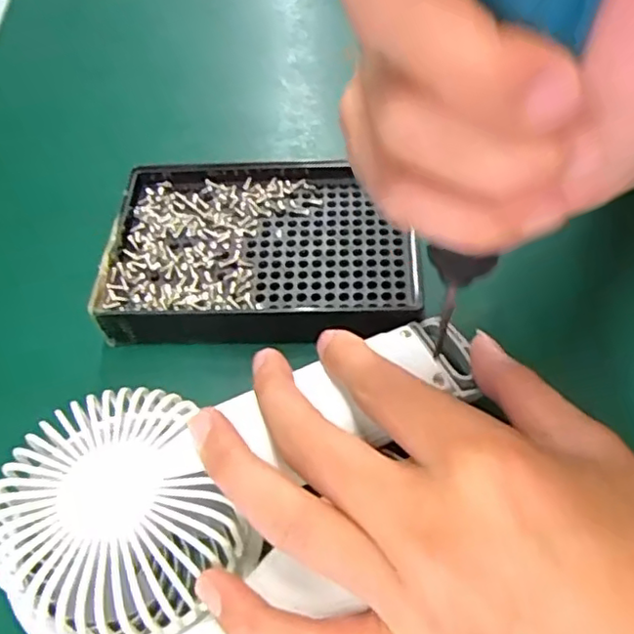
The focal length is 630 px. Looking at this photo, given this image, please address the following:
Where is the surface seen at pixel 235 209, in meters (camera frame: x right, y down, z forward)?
(-0.039, -0.051, 0.299)

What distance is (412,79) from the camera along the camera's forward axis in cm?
12.7

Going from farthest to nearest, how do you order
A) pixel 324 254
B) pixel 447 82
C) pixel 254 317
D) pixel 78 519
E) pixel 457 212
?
pixel 324 254
pixel 254 317
pixel 78 519
pixel 457 212
pixel 447 82

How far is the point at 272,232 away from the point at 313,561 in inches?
6.32

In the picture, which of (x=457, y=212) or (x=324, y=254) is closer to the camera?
(x=457, y=212)

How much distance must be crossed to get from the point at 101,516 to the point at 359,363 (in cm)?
9.5

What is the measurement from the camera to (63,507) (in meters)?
0.195

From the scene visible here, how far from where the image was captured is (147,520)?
19.5 centimetres

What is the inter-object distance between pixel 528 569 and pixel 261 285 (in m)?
0.161

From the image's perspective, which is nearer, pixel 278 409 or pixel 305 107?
pixel 278 409

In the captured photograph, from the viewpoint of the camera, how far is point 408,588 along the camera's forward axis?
167mm

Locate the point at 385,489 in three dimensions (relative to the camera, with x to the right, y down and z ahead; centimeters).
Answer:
(1.9, 4.8, 17.2)

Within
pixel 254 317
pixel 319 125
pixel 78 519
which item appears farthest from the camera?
pixel 319 125

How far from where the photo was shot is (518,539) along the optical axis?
0.156 metres

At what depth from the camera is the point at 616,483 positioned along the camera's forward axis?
0.177m

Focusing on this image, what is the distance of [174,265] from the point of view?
28.2 centimetres

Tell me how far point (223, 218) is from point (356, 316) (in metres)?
0.087

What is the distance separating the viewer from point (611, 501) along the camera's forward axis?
168mm

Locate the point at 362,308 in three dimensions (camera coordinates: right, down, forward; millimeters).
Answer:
(19, -4, 265)

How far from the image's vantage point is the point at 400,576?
16.6 centimetres

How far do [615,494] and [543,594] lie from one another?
3.7cm

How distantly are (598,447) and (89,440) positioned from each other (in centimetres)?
16.2

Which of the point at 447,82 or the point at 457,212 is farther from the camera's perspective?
the point at 457,212
